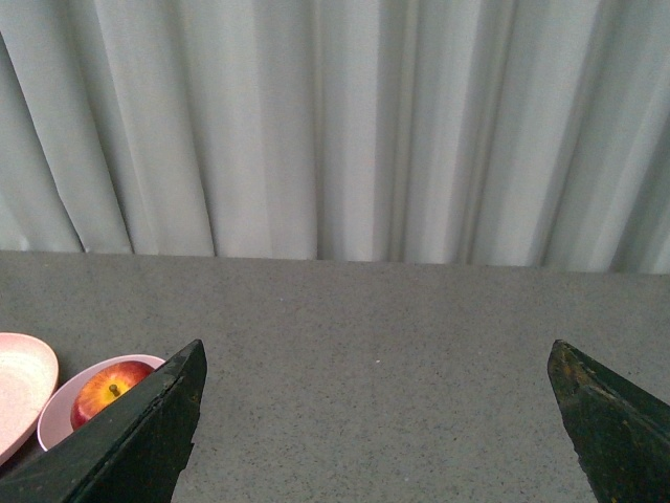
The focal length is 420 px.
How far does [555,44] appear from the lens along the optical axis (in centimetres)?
53.0

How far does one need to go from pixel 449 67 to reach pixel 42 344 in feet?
2.006

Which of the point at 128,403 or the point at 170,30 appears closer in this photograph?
the point at 128,403

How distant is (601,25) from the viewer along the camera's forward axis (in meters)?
0.528

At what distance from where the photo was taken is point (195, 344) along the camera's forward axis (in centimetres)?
9.8

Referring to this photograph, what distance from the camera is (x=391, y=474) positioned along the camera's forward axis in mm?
377

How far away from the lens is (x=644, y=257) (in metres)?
0.682

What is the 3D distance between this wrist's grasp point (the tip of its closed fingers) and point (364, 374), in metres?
0.397

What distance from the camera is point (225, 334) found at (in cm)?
54.2

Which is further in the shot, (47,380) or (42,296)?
(42,296)

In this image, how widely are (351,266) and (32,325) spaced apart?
0.460 meters

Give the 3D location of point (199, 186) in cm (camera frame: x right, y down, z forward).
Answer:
(-21.3, -11.1, 65.2)

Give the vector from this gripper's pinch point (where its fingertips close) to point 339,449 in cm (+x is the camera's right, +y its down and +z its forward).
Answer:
(-0.4, 16.3, 29.9)

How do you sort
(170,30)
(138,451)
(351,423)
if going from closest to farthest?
1. (138,451)
2. (351,423)
3. (170,30)

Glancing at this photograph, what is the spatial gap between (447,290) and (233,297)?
316mm

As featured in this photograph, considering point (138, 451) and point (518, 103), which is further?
point (518, 103)

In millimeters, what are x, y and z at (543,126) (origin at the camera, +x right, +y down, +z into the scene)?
(292, -182, 580)

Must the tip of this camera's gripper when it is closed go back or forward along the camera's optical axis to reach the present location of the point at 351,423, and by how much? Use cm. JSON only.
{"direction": "forward", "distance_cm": 32.3}

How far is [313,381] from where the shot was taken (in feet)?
1.547

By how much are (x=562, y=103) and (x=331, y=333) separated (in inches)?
17.21

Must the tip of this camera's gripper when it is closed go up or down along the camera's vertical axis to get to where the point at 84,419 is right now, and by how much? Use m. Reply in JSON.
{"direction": "down", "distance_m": 0.114}

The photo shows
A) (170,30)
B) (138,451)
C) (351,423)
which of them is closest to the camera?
(138,451)

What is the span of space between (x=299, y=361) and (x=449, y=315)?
0.706ft

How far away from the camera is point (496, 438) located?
40.8 cm

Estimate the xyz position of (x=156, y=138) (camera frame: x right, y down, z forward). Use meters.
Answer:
(-0.256, -0.168, 0.593)

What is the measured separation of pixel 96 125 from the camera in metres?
0.617

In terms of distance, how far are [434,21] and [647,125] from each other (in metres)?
0.323
